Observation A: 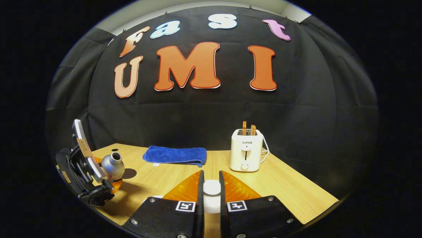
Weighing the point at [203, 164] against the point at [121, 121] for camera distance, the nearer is the point at [203, 164].
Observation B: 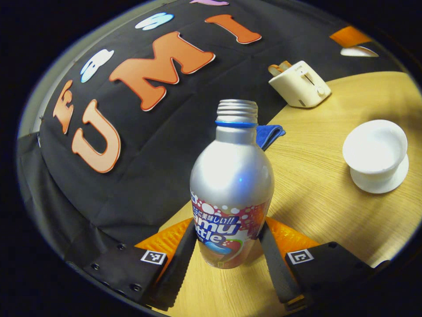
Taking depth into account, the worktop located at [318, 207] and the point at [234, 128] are 18.0 centimetres apart.
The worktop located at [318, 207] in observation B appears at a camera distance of 14.4 centimetres.
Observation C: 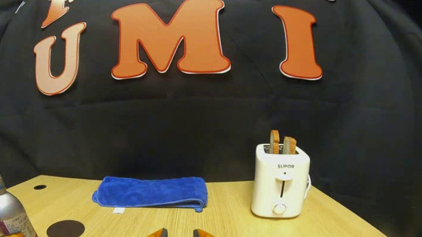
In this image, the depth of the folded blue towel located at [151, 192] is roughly 47.2 centimetres.
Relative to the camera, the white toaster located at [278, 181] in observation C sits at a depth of 35.5 centimetres.
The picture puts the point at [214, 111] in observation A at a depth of 56.9 centimetres.
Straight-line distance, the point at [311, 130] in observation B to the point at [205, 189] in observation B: 32.7 centimetres.
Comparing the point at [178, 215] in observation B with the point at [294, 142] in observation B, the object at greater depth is the point at [178, 215] in observation B.
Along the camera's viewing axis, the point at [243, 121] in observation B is 8.0 centimetres out.
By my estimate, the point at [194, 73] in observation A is 53.5 centimetres from the camera.
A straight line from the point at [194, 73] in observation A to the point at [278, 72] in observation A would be 46.1 centimetres long.
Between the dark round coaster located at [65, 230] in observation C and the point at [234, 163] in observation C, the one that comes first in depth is the dark round coaster located at [65, 230] in observation C.
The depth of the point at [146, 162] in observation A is 45.2 centimetres.
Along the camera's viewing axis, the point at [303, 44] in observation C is 52.1 centimetres out.
